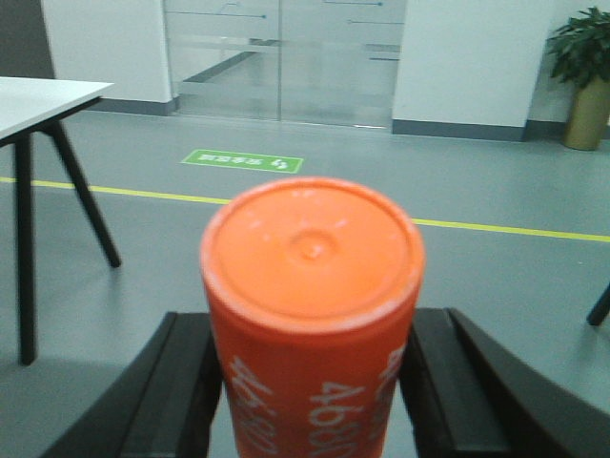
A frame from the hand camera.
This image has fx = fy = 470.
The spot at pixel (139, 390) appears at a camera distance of 85 mm.
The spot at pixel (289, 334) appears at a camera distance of 78 mm.
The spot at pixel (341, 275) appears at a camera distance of 85 mm.
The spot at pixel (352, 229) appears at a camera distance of 93 mm.
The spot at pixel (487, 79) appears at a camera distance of 3349 mm.
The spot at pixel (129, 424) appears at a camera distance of 77 mm.
